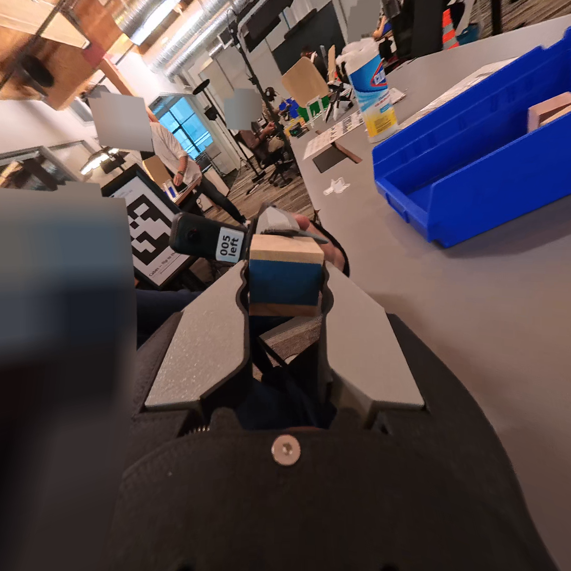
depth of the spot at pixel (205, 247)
about 11 in

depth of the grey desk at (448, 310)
about 10 in

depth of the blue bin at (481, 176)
about 10 in

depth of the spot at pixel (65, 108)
about 168 in

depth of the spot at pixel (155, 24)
about 134 in

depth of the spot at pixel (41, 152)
about 141 in

